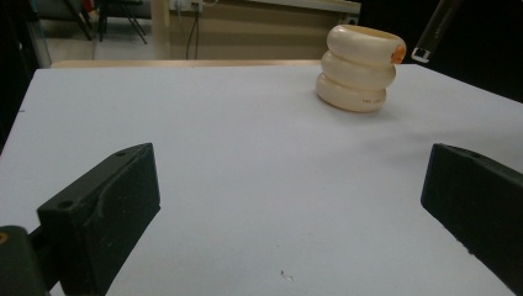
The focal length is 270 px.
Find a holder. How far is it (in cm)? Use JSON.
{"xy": [359, 68], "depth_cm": 34.0}
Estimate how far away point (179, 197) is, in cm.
19.5
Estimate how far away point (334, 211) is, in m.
0.206
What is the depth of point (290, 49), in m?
1.748
